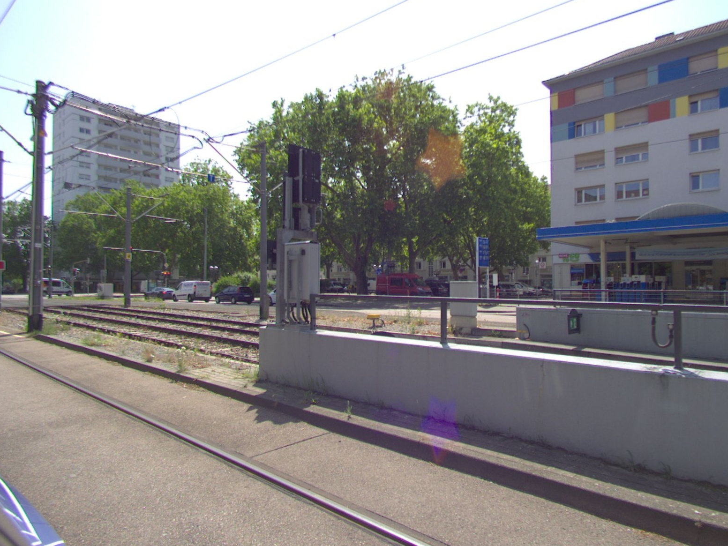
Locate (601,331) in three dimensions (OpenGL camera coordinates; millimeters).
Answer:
(5573, -1331, -10709)

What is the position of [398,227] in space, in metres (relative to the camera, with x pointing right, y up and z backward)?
(3.22, 4.07, -43.03)

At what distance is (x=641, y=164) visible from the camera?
35540 millimetres

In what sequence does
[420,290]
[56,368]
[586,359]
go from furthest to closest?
1. [420,290]
2. [586,359]
3. [56,368]

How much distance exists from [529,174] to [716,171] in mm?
18340

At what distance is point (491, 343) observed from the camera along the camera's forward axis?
11.9 meters

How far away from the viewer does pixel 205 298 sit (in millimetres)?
43473

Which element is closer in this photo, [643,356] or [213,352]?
[643,356]

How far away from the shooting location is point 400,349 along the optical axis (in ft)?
42.3

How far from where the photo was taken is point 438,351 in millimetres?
11966

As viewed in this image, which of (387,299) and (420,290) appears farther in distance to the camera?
(420,290)

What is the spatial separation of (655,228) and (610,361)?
761 inches

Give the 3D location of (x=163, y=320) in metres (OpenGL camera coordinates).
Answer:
(-9.43, -2.16, -22.57)

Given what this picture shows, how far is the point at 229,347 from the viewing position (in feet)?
42.3

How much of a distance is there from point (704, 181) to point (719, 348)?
3080 cm

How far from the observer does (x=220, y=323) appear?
65.5 ft

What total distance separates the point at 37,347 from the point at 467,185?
125 feet

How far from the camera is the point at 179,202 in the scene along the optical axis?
69852 millimetres

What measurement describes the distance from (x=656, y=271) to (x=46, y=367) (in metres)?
48.2

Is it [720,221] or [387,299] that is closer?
[387,299]

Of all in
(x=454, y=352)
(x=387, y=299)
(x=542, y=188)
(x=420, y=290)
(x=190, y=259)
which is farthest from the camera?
(x=190, y=259)

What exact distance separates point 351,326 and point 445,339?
410 cm

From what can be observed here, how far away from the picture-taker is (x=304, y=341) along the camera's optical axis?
14.6 meters
